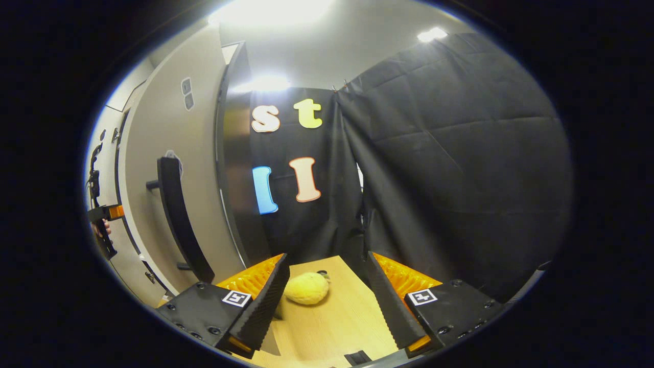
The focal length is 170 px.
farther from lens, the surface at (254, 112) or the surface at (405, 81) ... surface at (254, 112)
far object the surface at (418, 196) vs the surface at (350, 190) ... surface at (350, 190)
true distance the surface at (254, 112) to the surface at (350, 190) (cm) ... 86.3
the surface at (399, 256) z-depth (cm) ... 70.1
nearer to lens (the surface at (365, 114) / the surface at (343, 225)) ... surface at (365, 114)
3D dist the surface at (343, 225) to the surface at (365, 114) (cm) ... 80.3
